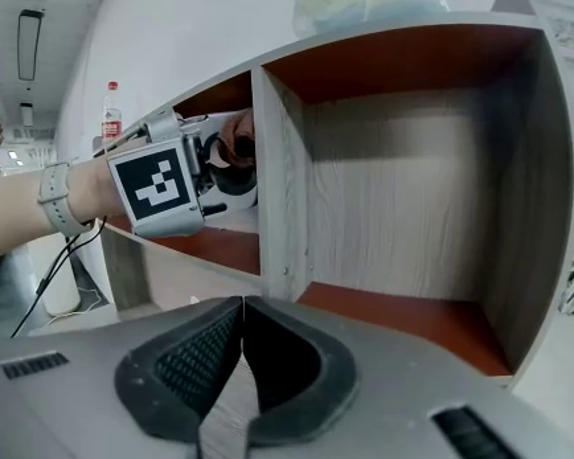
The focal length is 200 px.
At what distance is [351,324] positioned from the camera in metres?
0.086

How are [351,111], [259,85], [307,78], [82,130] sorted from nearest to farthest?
1. [259,85]
2. [307,78]
3. [351,111]
4. [82,130]

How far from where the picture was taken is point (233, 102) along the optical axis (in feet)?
0.745

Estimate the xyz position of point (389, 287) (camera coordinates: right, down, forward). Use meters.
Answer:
(0.147, 0.084, 0.281)

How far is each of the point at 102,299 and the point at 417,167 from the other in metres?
2.029

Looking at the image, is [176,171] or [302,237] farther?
[302,237]

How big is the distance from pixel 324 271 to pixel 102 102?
1.167 meters

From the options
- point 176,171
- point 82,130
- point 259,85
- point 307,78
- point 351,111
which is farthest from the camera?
point 82,130

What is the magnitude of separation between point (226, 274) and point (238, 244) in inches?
3.27

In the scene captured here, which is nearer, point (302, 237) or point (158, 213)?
point (158, 213)

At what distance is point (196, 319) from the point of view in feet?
0.261

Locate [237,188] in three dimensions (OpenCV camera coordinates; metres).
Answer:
(-0.042, -0.035, 0.164)

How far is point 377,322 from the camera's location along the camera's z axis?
23.0 centimetres

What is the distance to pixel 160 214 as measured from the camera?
11.6cm

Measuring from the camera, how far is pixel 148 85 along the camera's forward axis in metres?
0.400

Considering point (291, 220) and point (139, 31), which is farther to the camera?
point (139, 31)

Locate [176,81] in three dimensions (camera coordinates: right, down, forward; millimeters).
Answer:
(-253, -360, 352)

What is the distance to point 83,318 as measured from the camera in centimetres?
49.1

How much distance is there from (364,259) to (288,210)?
14.3 cm

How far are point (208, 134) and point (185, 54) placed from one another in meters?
0.385

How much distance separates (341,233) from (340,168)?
3.60 inches

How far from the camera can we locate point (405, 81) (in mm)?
183

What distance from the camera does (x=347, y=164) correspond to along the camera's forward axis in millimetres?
269
